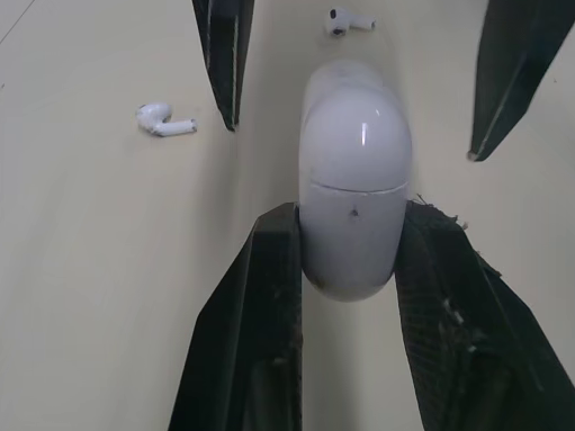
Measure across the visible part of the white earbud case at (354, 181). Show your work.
Real span ≈ 2.0 cm
Edges: (298, 181), (409, 181)
Span in pixels = 409 - 298 = 111 px
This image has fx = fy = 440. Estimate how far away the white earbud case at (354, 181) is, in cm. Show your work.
Distance from the camera = focal length * real span / span in pixels = 440 * 2.0 / 111 = 7.9 cm
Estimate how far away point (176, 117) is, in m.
0.233
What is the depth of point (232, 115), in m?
0.109
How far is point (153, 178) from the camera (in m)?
0.210
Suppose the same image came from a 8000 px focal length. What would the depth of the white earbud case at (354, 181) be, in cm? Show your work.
Distance from the camera = focal length * real span / span in pixels = 8000 * 2.0 / 111 = 144.1 cm
